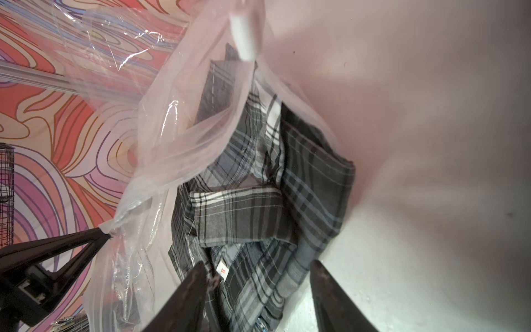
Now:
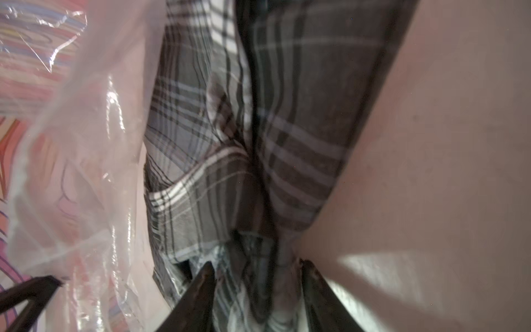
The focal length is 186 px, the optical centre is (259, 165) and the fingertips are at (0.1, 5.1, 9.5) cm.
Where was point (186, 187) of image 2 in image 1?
[224, 197]
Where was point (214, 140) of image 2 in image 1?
[254, 174]
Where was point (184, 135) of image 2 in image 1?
[228, 160]
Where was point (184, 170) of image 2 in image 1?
[222, 184]
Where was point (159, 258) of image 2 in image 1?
[181, 240]
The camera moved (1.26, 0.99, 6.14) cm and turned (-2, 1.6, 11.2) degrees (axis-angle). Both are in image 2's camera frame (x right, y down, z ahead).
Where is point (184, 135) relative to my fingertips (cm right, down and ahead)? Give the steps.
In image 1: (228, 160)
Lens distortion: small
Corrected for the turn = (228, 160) rotated by (2, -1.6, -11.2) degrees = (222, 160)
Disparity in x = 222 − 184 = 38 px
Pixels from centre = 222 − 259 = -37 px
Depth = (focal length × move right − pixels from centre × move ahead) ÷ disparity = (186 × 1.26 − (-37) × 6.14) ÷ 38 = (234.36 − (-227.18)) ÷ 38 = 461.54 ÷ 38 = 12.1 cm
Right of the camera ≈ -4.8 cm
Down from the camera ≈ -1.8 cm
From the fingertips = (right, down, depth) − fingertips = (-4.8, -1.8, 12.1) − (0.1, 5.1, 9.5) = (-4.9, -6.9, 2.6) cm
Would the fingertips close on that exact spot? no
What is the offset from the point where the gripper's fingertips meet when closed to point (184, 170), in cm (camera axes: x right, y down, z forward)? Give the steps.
In image 1: (222, 184)
Lens distortion: small
Corrected for the turn = (222, 184) rotated by (2, -1.6, -11.2) degrees = (221, 185)
Disparity in x = 221 − 184 = 37 px
Pixels from centre = 221 − 259 = -38 px
Depth = (focal length × move right − pixels from centre × move ahead) ÷ disparity = (186 × 1.26 − (-38) × 6.14) ÷ 37 = (234.36 − (-233.32)) ÷ 37 = 467.68 ÷ 37 = 12.6 cm
Right of the camera = (x − centre x) × depth ÷ focal length = (184 − 259) × 12.6 ÷ 186 = -5.1 cm
Down from the camera = (y − centre y) × depth ÷ focal length = (170 − 165) × 12.6 ÷ 186 = 0.3 cm
From the fingertips = (right, down, depth) − fingertips = (-5.1, 0.3, 12.6) − (0.1, 5.1, 9.5) = (-5.2, -4.8, 3.1) cm
Would the fingertips close on that exact spot? no
